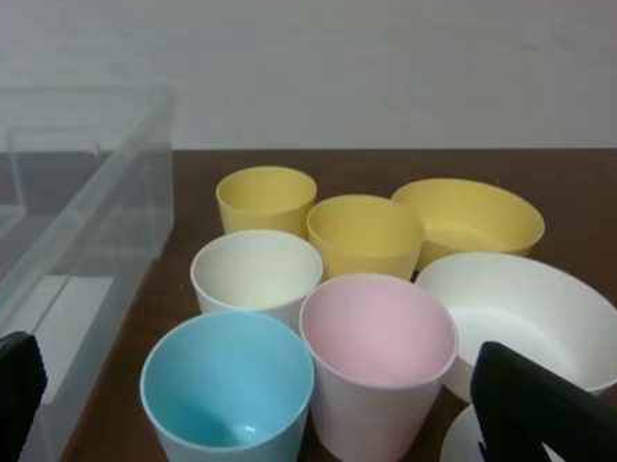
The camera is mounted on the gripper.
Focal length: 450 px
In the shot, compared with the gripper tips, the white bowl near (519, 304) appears higher.
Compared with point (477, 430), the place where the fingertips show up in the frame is higher.
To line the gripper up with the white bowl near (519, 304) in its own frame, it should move 19 centimeters right and 12 centimeters down.
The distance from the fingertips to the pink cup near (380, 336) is 19 centimeters.
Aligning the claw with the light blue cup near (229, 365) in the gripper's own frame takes 1 centimeter to the left and 11 centimeters down.
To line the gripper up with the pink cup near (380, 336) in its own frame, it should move 7 centimeters right and 10 centimeters down.
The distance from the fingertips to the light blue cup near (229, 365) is 16 centimeters.
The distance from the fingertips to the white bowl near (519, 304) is 30 centimeters.
